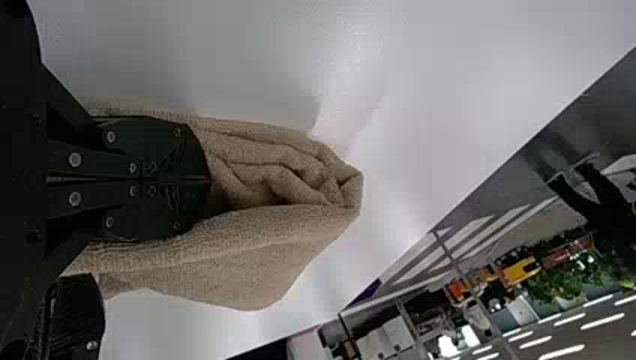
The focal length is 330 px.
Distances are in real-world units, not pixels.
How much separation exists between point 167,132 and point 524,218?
656.7cm

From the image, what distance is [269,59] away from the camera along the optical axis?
0.551 ft

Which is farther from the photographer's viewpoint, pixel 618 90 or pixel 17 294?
pixel 618 90

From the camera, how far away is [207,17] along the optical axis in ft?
0.456

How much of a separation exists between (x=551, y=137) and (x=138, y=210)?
370.9 centimetres

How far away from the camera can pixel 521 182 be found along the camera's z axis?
382.0 centimetres

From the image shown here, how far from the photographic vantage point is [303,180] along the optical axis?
0.227 meters

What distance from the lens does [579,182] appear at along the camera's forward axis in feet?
16.709

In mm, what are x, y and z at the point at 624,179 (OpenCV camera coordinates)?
(6041, 14, 6343)

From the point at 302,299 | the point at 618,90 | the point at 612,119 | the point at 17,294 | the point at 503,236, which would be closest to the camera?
the point at 17,294

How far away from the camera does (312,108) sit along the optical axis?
0.689 ft

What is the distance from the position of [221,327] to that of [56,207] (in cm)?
50.6

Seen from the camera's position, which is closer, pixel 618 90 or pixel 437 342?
pixel 618 90

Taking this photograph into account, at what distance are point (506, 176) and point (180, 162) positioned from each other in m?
3.838

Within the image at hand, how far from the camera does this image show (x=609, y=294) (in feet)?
26.630

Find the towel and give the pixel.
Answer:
(255, 254)

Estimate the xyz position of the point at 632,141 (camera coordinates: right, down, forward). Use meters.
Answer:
(4.282, -0.503, 4.393)

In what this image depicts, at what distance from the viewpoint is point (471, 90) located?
26.6 centimetres
